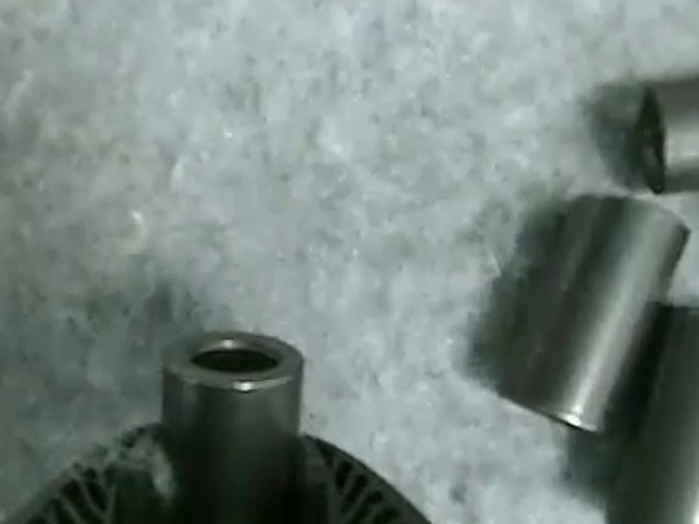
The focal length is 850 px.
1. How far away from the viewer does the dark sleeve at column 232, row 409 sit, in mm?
It's roughly 104 mm from the lens.
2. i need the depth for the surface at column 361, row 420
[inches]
Approximately 5.8 in.
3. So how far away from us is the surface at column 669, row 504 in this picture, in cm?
The surface at column 669, row 504 sits about 12.7 cm away.
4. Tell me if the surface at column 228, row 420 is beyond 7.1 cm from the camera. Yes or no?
Yes.
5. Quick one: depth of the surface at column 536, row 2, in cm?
About 15.8 cm from the camera.
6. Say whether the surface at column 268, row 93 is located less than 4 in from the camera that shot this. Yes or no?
No.
